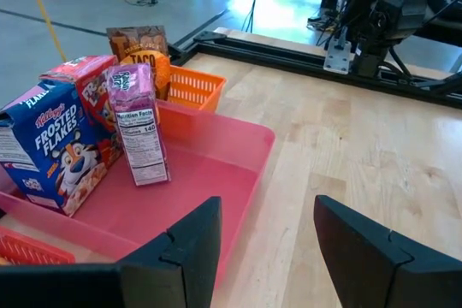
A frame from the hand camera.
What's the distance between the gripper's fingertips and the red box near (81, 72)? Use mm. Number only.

258

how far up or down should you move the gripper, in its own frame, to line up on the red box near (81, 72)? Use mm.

41 up

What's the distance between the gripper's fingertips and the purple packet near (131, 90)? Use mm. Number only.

201

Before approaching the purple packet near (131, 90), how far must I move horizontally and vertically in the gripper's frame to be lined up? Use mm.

112 left, 26 up

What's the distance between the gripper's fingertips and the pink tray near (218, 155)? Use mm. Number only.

269

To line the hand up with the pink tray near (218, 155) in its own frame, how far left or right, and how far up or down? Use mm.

41 left, 71 down

